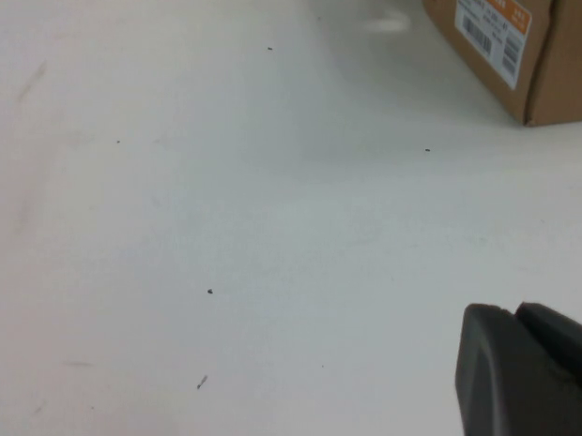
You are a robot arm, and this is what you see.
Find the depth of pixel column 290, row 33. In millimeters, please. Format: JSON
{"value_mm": 504}
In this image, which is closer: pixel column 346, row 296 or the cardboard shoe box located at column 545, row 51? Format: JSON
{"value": "pixel column 346, row 296"}
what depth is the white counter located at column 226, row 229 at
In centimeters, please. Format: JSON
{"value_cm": 31.9}
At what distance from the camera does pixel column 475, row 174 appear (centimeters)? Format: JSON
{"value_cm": 34.4}
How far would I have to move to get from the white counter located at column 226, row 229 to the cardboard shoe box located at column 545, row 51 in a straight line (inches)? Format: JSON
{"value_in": 8.4}
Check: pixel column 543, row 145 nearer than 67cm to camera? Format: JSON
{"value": true}
